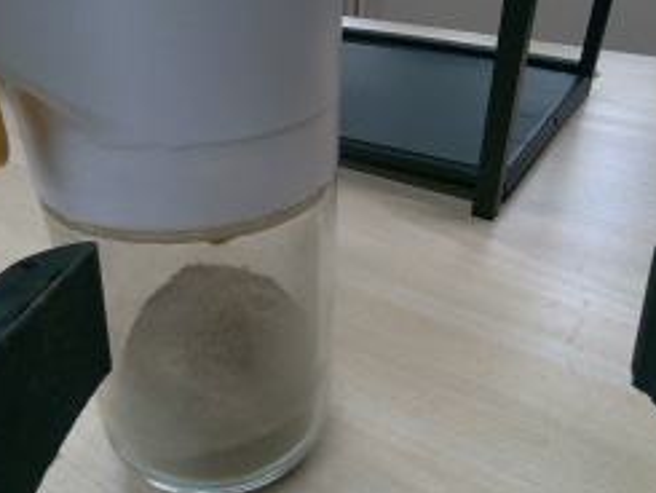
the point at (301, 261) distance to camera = 11 centimeters.
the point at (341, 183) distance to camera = 27 centimeters.
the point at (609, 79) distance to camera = 40 centimeters.
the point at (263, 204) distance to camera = 9 centimeters.
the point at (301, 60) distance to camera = 8 centimeters.
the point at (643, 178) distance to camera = 28 centimeters.
